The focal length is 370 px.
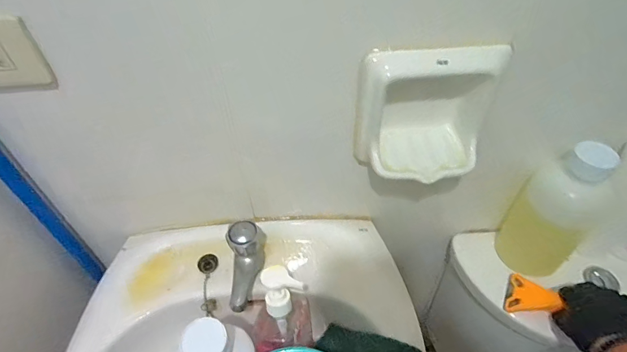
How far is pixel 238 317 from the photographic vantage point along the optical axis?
54.2cm

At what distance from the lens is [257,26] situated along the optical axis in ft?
2.060

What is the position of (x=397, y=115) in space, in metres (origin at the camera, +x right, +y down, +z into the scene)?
(0.108, -0.077, 0.477)

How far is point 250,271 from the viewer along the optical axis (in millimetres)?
519

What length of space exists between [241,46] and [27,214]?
396 millimetres

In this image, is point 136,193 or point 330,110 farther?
point 330,110

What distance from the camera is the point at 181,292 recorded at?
0.550 metres

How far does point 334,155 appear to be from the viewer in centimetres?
70.2

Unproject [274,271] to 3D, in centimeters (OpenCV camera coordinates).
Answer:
(-4.7, 11.3, 44.4)

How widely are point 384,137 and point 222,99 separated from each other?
0.975ft

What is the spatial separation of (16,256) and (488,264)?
665 mm

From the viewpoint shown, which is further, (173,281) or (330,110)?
(330,110)

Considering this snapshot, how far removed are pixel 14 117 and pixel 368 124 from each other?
413mm

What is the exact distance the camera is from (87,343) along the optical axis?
19.03 inches

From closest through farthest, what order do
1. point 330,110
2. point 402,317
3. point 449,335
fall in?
1. point 402,317
2. point 330,110
3. point 449,335

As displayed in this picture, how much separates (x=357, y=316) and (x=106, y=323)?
33.6 centimetres

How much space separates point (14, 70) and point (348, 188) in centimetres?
51.6

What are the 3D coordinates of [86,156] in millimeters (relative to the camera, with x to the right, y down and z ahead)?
(-312, -27, 510)

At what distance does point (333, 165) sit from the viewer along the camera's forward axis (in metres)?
0.703

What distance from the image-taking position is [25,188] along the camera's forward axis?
48.0cm

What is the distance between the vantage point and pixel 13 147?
0.449m

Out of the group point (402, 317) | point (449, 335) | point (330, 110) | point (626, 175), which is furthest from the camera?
point (449, 335)

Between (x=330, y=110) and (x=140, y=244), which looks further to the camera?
(x=330, y=110)
